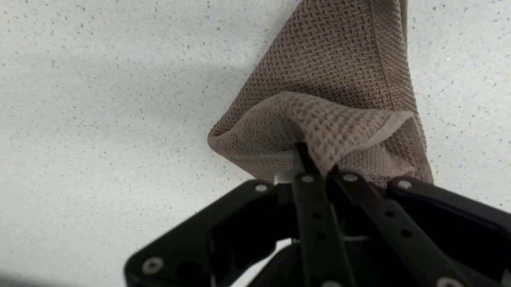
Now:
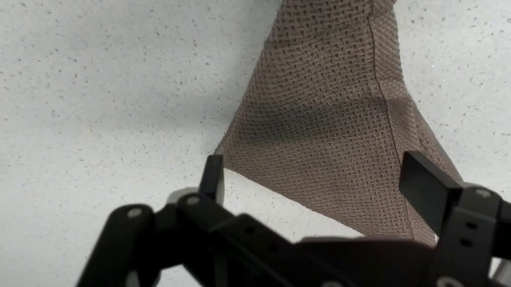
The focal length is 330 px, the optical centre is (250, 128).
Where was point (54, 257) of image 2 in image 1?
[31, 221]
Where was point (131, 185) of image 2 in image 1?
[121, 152]
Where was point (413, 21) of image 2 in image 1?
[434, 8]
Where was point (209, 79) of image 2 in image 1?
[218, 46]
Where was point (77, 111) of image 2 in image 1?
[77, 65]
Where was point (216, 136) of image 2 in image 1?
[216, 108]
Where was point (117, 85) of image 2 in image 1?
[123, 41]
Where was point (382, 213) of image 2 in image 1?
hidden
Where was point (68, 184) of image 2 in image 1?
[58, 143]
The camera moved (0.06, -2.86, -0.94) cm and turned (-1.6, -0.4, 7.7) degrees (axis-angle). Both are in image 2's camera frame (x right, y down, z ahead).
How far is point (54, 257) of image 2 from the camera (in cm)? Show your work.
Match in image 1: (31, 221)
Lens distortion: small
With the camera's turn undone = (31, 221) rotated by (1.6, 0.4, -7.7) degrees = (50, 239)
Disparity in y = 239 - 257 = -18 px
Pixels from centre = 239 - 128 = 111 px
Depth = (focal length × move down - pixels from centre × move ahead) / disparity = (330 × (-2.86) - 111 × (-0.94)) / (-18) = (-943.8 - (-104.34)) / (-18) = -839.46 / (-18) = 46.6 cm
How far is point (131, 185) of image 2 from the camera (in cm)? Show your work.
Match in image 1: (121, 152)
Lens distortion: small
With the camera's turn undone = (121, 152) rotated by (1.6, 0.4, -7.7) degrees = (128, 160)
Disparity in y = 160 - 185 = -25 px
Pixels from centre = 160 - 128 = 32 px
Depth = (focal length × move down - pixels from centre × move ahead) / disparity = (330 × (-2.86) - 32 × (-0.94)) / (-25) = (-943.8 - (-30.08)) / (-25) = -913.72 / (-25) = 36.5 cm
